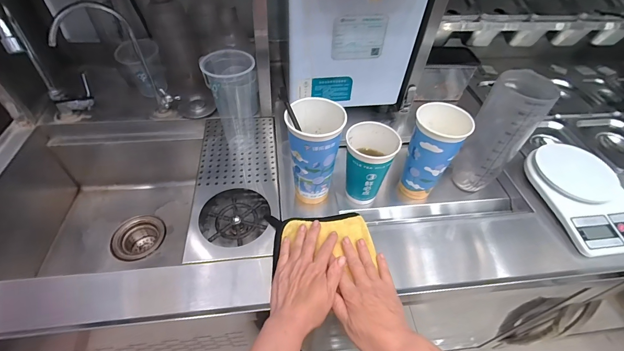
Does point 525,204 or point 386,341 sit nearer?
point 386,341

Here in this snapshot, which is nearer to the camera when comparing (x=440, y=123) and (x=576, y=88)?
(x=440, y=123)

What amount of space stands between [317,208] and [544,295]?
0.576 meters

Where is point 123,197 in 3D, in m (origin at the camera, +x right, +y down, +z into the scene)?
(-0.466, 0.055, 0.745)

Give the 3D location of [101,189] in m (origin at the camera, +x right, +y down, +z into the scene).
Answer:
(-0.513, 0.033, 0.735)

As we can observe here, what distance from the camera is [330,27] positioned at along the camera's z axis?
532mm

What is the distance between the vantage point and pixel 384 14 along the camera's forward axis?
0.525m

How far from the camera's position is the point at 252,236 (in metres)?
0.520

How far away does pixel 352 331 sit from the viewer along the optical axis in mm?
368

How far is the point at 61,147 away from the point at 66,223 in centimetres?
16.8

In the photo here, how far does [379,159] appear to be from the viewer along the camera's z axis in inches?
18.56

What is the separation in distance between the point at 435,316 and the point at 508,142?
0.786 meters

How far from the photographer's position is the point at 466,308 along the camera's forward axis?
3.164 ft

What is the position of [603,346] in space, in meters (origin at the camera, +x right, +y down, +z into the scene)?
(0.975, 0.570, 1.026)

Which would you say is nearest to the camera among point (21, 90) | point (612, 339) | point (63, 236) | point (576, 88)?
point (21, 90)

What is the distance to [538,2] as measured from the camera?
64.7 centimetres

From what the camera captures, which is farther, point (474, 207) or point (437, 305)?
point (437, 305)

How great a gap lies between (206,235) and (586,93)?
0.970 m

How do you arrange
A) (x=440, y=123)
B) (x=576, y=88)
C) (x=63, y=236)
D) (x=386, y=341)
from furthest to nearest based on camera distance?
(x=576, y=88) → (x=63, y=236) → (x=440, y=123) → (x=386, y=341)

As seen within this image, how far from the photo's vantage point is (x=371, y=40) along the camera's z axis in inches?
22.03

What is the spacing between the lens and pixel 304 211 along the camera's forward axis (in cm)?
54.3

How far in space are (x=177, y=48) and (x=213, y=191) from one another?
1.179 feet

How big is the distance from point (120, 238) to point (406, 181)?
24.39 inches
